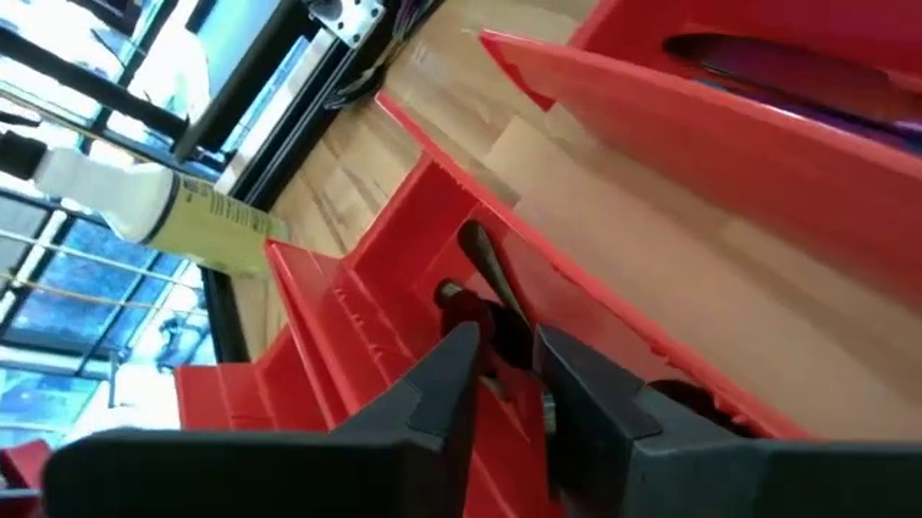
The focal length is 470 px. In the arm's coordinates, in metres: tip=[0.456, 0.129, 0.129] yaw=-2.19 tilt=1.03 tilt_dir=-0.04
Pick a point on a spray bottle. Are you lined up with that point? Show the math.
Spray bottle: at (162, 207)
Going straight down, the gripper lands at: (692, 406)
Gap right in the image ≈ -0.333 m
Gap up in the image ≈ 0.175 m
Image right, in the arm's axes = (cos(yaw), sin(yaw)) = (cos(-2.19), sin(-2.19)) = (-0.580, -0.814)
Image up, in the arm's axes = (-sin(yaw), cos(yaw)) = (0.814, -0.580)
Move = gap right × image right + gap up × image up = -0.333 × (-0.580, -0.814) + 0.175 × (0.814, -0.580) = (0.336, 0.170) m
Target = tip + move = (0.456, 0.129) + (0.336, 0.170) = (0.792, 0.299) m
Length of the move = √(0.336² + 0.170²) = 0.377 m
Lined up (within 0.02 m)? 0.377 ≥ 0.02, so no
